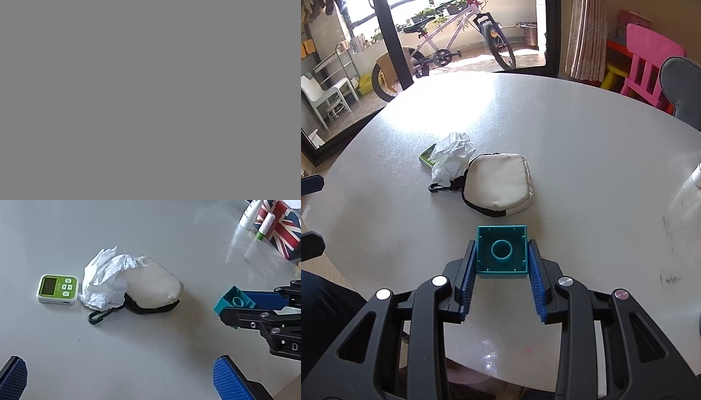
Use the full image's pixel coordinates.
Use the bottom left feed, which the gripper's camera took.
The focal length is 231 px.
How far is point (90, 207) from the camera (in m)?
0.395
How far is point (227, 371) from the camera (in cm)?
9.4
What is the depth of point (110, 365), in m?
0.220
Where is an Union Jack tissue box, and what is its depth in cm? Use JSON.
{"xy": [286, 227], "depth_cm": 39.3}
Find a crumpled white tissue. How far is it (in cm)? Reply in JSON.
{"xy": [104, 279], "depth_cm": 22.4}
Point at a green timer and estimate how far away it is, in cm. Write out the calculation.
Location: (57, 290)
Edges: (39, 288), (77, 290)
Size in the image = √((77 − 39)² + (290 − 288)²) = 38 px
Actual size ≈ 4.5 cm
Distance = focal length × actual size / size in the image = 231 × 4.5 / 38 = 27.4 cm
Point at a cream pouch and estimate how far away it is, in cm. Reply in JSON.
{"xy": [155, 288], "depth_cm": 27.1}
